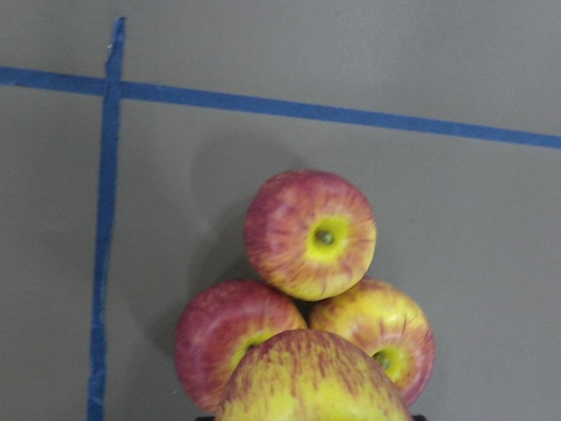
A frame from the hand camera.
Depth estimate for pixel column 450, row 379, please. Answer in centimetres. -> Approximately 30.3 centimeters.
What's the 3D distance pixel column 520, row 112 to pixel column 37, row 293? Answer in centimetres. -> Approximately 34.4 centimeters.
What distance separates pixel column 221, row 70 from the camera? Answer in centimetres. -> Approximately 24.3 centimeters.
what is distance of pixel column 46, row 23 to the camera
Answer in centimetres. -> Approximately 21.9 centimeters.
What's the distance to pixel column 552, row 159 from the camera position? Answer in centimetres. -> Approximately 31.3 centimeters.
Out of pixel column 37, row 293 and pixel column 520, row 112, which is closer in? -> Pixel column 37, row 293.
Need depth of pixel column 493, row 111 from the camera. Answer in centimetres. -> Approximately 29.5 centimeters.
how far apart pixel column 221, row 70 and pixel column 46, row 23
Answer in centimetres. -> Approximately 9.6 centimeters.
